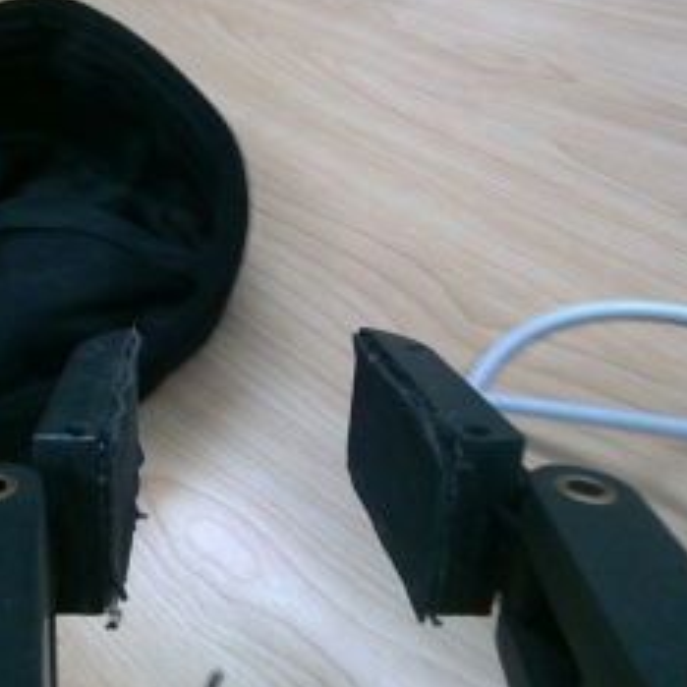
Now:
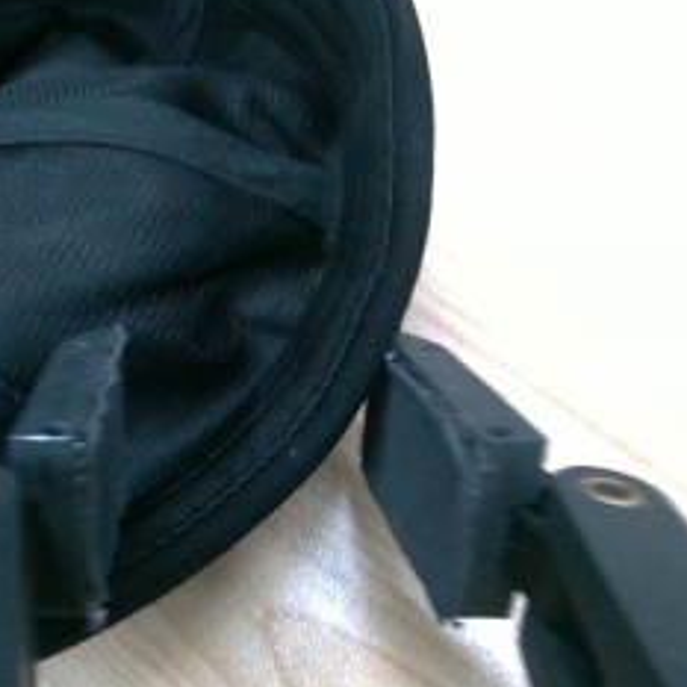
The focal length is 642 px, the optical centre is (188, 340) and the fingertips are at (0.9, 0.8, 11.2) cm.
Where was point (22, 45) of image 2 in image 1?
[28, 165]
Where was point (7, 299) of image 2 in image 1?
[18, 309]
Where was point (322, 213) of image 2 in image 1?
[198, 276]
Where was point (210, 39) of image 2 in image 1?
[146, 178]
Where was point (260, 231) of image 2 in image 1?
[161, 283]
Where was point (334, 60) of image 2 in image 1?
[214, 199]
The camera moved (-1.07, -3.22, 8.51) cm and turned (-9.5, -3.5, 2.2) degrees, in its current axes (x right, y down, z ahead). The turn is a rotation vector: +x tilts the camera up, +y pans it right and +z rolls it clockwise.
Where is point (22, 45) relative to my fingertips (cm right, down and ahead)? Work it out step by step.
Same point in image 1: (28, 165)
Lens distortion: small
Corrected for the turn = (28, 165) rotated by (9.5, 3.5, -2.2) degrees = (52, 54)
Parallax in x = 52 - 22 = 30 px
Pixels from centre = 52 - 188 = -136 px
Depth = (focal length * move right - pixels from centre * move ahead) / parallax = (642 * (-1.07) - (-136) * 8.51) / 30 = (-686.94 - (-1157.36)) / 30 = 470.42 / 30 = 15.7 cm
Right of the camera = (x - centre x) * depth / focal length = (22 - 188) * 15.7 / 642 = -4.1 cm
Down from the camera = (y - centre y) * depth / focal length = (45 - 340) * 15.7 / 642 = -7.2 cm
From the fingertips = (right, down, depth) - fingertips = (-4.1, -7.2, 15.7) - (0.9, 0.8, 11.2) = (-5.0, -8.0, 4.5) cm
Would closing now pinch that exact spot? no
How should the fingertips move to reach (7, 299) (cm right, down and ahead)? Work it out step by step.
Same point in image 1: (18, 309)
Lens distortion: small
Corrected for the turn = (18, 309) rotated by (9.5, 3.5, -2.2) degrees = (53, 208)
Parallax in y = 208 - 299 = -91 px
Pixels from centre = 208 - 340 = -132 px
Depth = (focal length * move down - pixels from centre * move ahead) / parallax = (642 * (-3.22) - (-132) * 8.51) / (-91) = (-2067.24 - (-1123.32)) / (-91) = -943.92 / (-91) = 10.4 cm
Right of the camera = (x - centre x) * depth / focal length = (7 - 188) * 10.4 / 642 = -2.9 cm
Down from the camera = (y - centre y) * depth / focal length = (299 - 340) * 10.4 / 642 = -0.7 cm
From the fingertips = (right, down, depth) - fingertips = (-2.9, -0.7, 10.4) - (0.9, 0.8, 11.2) = (-3.8, -1.5, -0.8) cm
Would closing now pinch that exact spot? maybe
